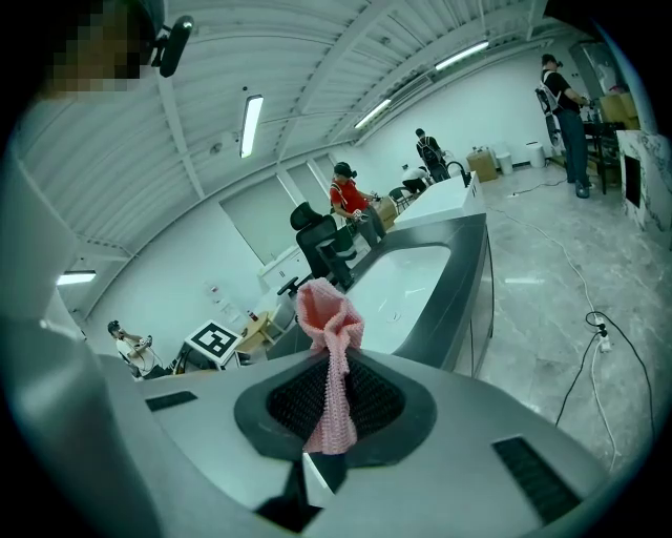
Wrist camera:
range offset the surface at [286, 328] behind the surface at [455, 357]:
195.2 cm
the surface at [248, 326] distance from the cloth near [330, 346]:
213.9 cm
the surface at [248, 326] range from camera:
177.6 cm
